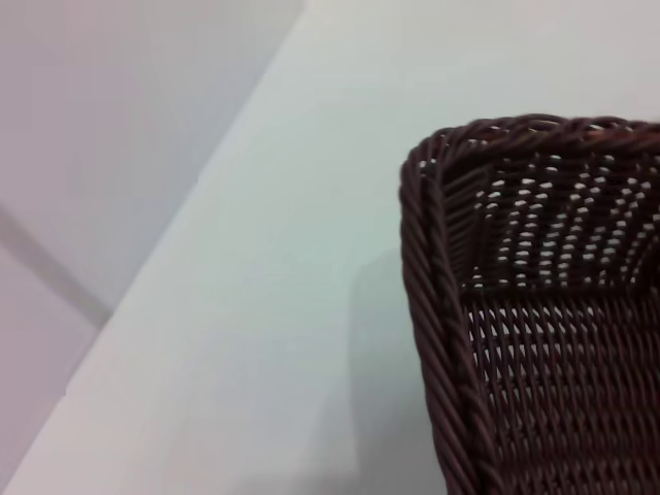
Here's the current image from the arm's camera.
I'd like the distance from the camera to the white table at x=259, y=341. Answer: It's roughly 0.419 metres from the lens.
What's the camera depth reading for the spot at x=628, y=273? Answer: Roughly 0.396 metres.
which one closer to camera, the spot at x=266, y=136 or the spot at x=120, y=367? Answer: It looks like the spot at x=120, y=367 is nearer.
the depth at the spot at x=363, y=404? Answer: The spot at x=363, y=404 sits about 0.389 metres away.
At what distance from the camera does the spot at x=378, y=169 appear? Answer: I'd estimate 0.478 metres.
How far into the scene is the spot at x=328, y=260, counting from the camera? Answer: Roughly 0.444 metres.
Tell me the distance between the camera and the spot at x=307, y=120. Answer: Roughly 0.513 metres from the viewpoint.
